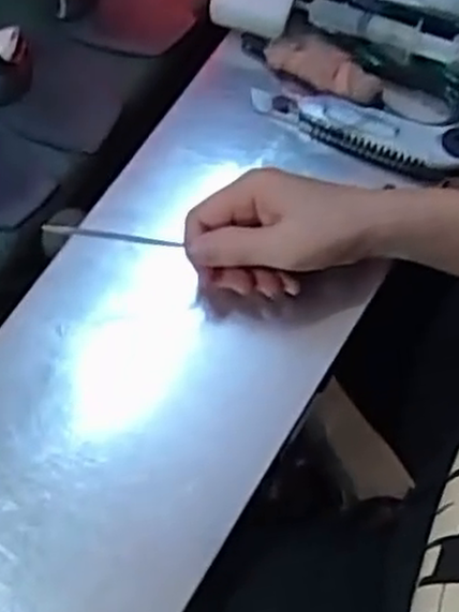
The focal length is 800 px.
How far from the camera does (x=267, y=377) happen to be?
0.53 metres

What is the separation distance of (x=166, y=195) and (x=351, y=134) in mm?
138

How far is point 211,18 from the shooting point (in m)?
0.62

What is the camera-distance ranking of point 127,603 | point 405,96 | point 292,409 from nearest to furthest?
point 127,603, point 292,409, point 405,96

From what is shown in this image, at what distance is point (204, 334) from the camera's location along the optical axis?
0.54 metres

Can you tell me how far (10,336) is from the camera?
0.53 m

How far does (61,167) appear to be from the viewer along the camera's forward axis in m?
0.59

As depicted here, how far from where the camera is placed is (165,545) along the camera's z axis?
0.48 meters

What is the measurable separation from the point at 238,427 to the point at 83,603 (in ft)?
0.45

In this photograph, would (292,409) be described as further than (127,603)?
Yes

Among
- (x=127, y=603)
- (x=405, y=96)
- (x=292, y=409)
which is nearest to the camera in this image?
(x=127, y=603)

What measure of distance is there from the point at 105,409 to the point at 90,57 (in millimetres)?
290

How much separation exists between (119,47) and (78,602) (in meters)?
0.41

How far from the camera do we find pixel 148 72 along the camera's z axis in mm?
628

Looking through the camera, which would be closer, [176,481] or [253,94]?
[176,481]

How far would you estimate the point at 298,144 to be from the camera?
579mm

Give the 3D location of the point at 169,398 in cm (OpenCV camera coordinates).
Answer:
(-3.8, 6.0, 52.4)

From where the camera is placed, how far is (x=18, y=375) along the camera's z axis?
0.52 m

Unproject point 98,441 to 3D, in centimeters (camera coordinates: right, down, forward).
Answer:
(-8.2, 8.4, 50.6)

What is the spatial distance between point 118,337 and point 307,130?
0.658 ft

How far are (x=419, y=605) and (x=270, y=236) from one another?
234 millimetres

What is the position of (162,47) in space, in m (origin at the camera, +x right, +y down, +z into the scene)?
(-0.052, -0.204, 0.634)
